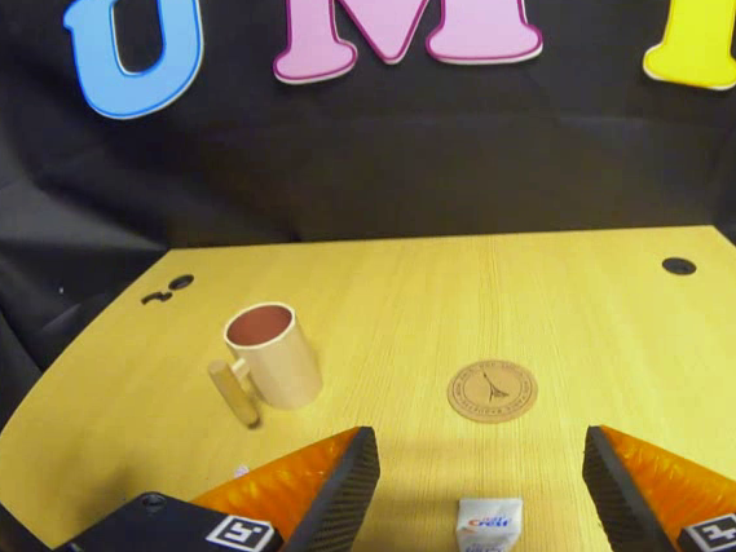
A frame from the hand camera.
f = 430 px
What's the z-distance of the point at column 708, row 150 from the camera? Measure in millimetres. Measured from the camera, the point at column 708, row 150 is 433 millimetres away.
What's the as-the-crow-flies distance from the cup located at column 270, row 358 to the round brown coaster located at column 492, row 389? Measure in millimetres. Straight-line distance, the cup located at column 270, row 358 to the round brown coaster located at column 492, row 389: 206 millimetres.
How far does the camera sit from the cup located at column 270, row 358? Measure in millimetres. In this image, the depth of the cup located at column 270, row 358 is roughly 358 millimetres.
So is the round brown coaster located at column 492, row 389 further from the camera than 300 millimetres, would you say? yes
